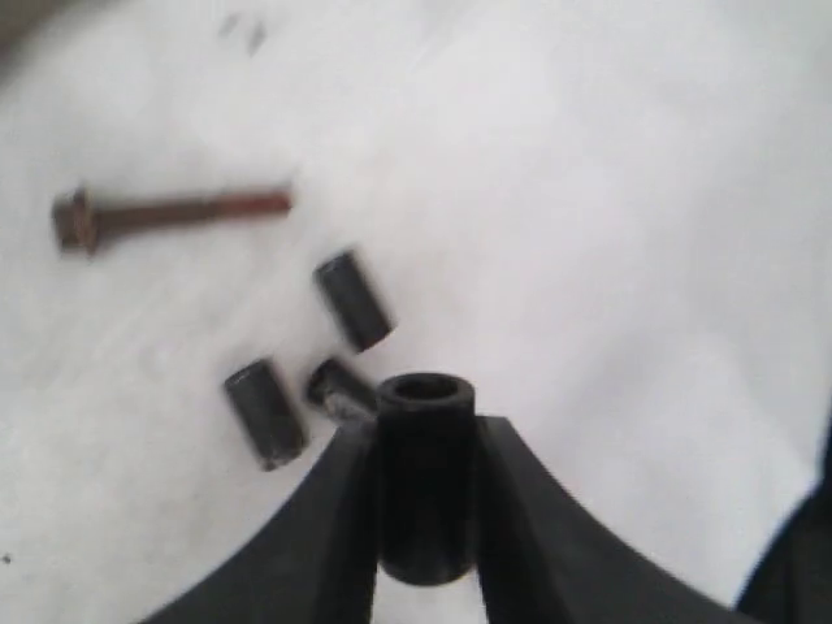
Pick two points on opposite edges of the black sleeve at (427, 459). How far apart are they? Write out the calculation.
Actual size ≈ 3.4 cm
Endpoints: (427, 373), (427, 585)
Apparent size = 585 - 373 = 212 px
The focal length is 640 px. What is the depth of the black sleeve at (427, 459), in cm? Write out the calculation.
Depth = focal length × actual size / apparent size = 640 × 3.4 / 212 = 10.3 cm
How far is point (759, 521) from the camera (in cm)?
28.0
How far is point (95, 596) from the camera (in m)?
0.173
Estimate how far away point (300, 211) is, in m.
0.185
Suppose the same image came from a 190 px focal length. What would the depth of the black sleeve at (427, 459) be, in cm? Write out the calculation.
Depth = focal length × actual size / apparent size = 190 × 3.4 / 212 = 3.0 cm
